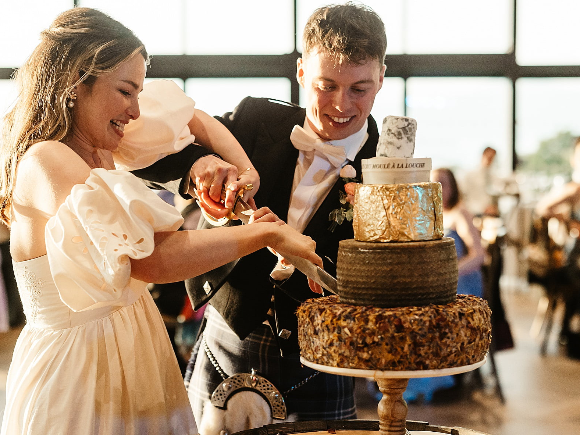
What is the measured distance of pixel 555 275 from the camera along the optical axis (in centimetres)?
657

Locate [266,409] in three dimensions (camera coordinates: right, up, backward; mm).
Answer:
(-52, -413, -1809)

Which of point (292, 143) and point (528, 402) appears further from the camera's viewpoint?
point (528, 402)

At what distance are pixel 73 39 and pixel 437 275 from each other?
80cm

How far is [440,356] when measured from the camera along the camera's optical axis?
4.02 feet

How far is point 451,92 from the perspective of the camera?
10.2m

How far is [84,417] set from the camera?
1.51 meters

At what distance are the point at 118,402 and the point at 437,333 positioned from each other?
65cm

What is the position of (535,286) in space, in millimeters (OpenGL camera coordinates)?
(2218, -626, -7667)

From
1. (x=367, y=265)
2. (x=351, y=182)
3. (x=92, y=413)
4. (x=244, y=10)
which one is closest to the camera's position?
(x=367, y=265)

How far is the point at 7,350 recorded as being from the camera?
667 centimetres

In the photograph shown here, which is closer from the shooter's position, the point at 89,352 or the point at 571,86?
the point at 89,352

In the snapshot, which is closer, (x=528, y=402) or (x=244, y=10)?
(x=528, y=402)

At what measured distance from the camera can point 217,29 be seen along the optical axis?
10.1 m

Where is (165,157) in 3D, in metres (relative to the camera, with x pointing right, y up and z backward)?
(-0.27, 0.13, -1.83)

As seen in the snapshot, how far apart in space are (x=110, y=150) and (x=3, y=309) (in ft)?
14.6

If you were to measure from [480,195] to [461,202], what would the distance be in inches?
164

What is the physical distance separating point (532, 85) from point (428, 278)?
374 inches

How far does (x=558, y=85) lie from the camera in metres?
10.2

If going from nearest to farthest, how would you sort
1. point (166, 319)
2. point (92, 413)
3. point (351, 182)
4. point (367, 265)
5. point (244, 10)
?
1. point (367, 265)
2. point (92, 413)
3. point (351, 182)
4. point (166, 319)
5. point (244, 10)

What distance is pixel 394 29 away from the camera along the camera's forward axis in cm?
1016

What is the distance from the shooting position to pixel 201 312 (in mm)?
4810

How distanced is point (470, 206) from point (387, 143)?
8060 millimetres
